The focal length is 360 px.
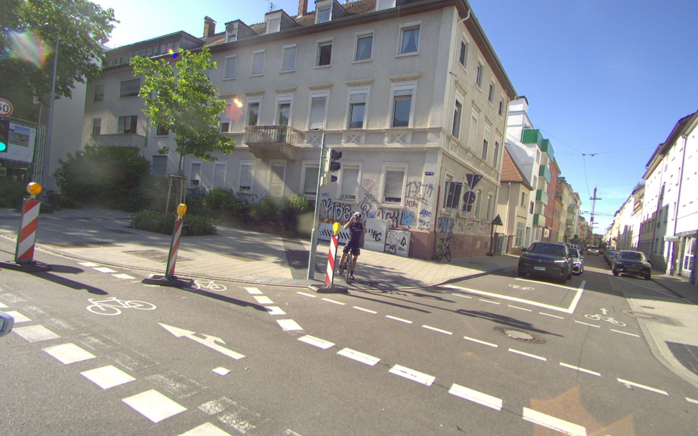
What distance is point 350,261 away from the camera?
8853 mm

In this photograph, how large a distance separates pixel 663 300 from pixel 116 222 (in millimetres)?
22493

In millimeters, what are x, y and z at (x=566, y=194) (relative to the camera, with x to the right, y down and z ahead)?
(45695, -6802, 76012)

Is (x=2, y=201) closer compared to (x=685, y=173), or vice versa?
(x=2, y=201)

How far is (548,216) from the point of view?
5505 cm

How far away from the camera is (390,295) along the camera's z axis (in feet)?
26.9

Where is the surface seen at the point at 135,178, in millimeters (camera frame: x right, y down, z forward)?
(-14195, -3157, 23706)

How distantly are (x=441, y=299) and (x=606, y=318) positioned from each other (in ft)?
14.0

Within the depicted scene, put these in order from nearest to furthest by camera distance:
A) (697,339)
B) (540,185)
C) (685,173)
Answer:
1. (697,339)
2. (685,173)
3. (540,185)

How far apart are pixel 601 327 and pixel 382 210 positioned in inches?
448

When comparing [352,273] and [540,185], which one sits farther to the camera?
[540,185]

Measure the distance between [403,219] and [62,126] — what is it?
41393mm

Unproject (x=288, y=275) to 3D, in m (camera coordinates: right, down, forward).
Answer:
(-1.55, 1.16, 8.97)

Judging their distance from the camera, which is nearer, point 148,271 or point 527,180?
point 148,271

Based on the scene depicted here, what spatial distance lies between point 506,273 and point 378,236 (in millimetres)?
6239

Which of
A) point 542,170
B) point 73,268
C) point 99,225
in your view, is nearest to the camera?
point 73,268

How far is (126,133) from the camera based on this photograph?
101 feet

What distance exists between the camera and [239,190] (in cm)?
2328

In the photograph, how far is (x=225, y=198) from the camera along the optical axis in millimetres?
21823

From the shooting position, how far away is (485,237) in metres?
25.2

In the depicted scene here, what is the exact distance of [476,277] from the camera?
14.1 m

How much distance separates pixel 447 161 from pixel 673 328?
11.2 metres

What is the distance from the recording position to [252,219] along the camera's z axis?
2173 centimetres
